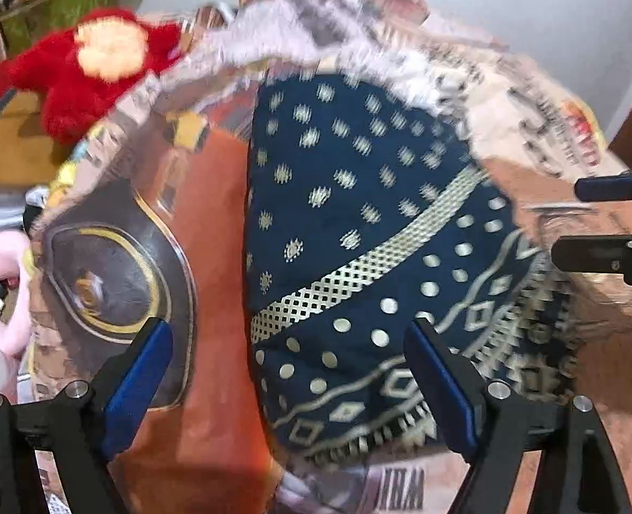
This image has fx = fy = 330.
Tell me the distance from the viewpoint to point 323,144. Tell me briefly.
Answer: Looks like 0.188 metres.
What's the camera depth reading for point 314,507? Answer in a sentence.
Answer: I'd say 0.173 metres.
Point 453,476 is how far from point 109,257? Answer in a sentence.
Answer: The distance is about 0.261 metres.
What depth would a depth sensor at the camera report for point 453,476? Tell me briefly.
Answer: Looks like 0.164 metres.
Tell me how far into the scene point 285,153 sits, measured from the camera. Answer in a sentence.
Answer: Its depth is about 0.188 metres.
